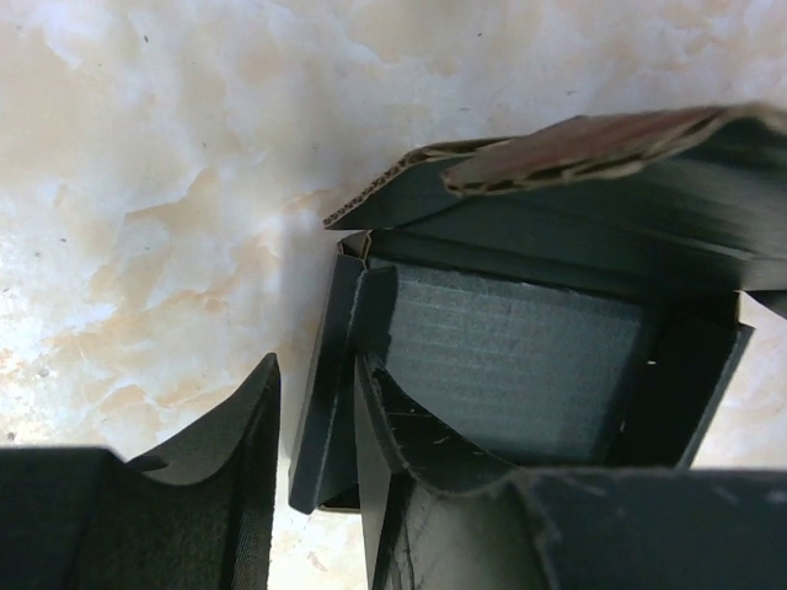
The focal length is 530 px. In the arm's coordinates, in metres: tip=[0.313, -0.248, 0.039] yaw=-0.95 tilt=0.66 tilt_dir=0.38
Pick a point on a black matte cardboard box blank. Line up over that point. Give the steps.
Black matte cardboard box blank: pixel (534, 295)
Spot straight below the gripper: (318, 361)
Offset right in the picture ~ 0.074 m
Offset up in the picture ~ 0.014 m
Picture right, in the arm's axes = (cos(yaw), sin(yaw)) = (cos(-0.95), sin(-0.95)) = (0.582, -0.813)
Picture up, in the arm's axes = (-sin(yaw), cos(yaw)) = (0.813, 0.582)
Move = offset right * picture right + offset up * picture up = 0.074 * (0.582, -0.813) + 0.014 * (0.813, 0.582) = (0.054, -0.052) m
New position = tip + move = (0.313, -0.248) + (0.054, -0.052) = (0.367, -0.300) m
Distance to move = sqrt(0.054**2 + (-0.052)**2) = 0.075 m
Lined up to begin with (within 0.02 m)? 0.075 >= 0.02, so no
